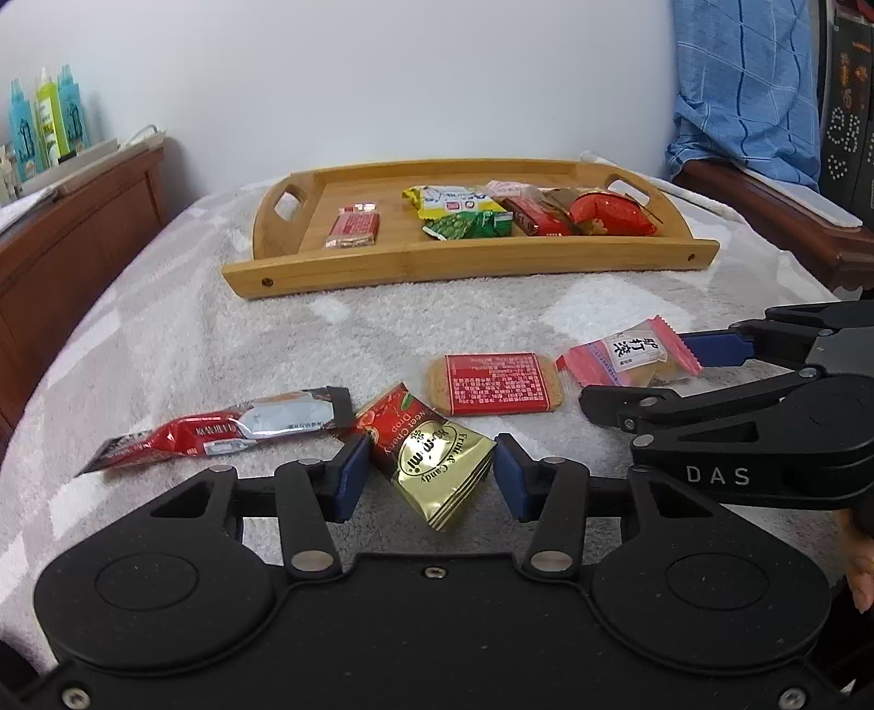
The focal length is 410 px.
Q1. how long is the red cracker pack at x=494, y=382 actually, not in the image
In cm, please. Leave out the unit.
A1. 6.8

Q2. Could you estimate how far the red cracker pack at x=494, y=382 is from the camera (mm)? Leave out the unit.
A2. 196

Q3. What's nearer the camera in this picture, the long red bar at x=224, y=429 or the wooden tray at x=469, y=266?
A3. long red bar

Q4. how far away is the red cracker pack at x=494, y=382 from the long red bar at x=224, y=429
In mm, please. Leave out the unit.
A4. 129

